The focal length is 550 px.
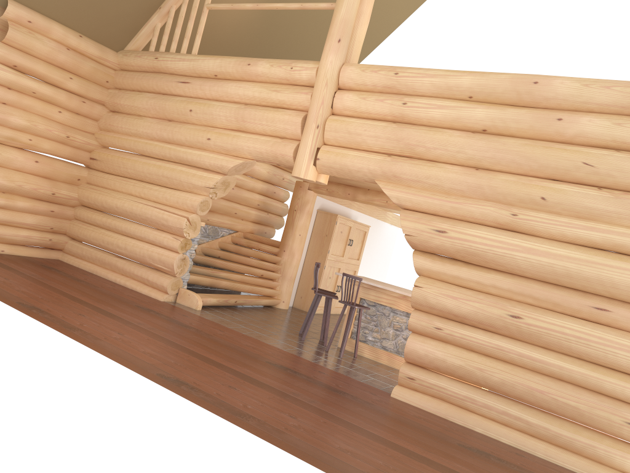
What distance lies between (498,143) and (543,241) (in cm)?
137

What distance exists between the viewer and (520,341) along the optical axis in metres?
6.62

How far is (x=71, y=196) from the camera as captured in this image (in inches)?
431

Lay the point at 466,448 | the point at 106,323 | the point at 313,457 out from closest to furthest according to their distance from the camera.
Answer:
the point at 313,457, the point at 466,448, the point at 106,323

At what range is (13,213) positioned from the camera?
33.4 feet

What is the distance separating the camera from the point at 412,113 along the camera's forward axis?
772cm

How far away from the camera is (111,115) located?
11.0 meters

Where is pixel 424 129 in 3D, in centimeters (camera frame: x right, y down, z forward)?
(151, -149, 757)

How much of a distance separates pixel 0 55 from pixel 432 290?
8131mm

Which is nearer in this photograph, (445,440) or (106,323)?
(445,440)

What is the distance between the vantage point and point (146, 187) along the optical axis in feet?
33.9

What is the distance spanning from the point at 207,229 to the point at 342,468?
27.0 feet

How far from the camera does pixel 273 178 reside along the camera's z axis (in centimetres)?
1330

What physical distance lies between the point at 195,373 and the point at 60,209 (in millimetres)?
6539

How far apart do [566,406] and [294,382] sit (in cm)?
313

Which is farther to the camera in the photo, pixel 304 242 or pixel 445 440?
pixel 304 242

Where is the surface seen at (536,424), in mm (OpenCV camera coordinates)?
(2563, 2178, 6321)

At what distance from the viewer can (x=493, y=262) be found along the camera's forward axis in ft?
22.4

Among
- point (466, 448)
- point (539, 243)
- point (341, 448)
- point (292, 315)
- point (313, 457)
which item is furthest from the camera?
point (292, 315)

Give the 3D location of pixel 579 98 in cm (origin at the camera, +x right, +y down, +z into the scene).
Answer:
(321, -167, 662)

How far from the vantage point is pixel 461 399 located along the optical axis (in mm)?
6785

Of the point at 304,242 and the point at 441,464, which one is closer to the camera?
the point at 441,464

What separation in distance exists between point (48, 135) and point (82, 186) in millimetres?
1243
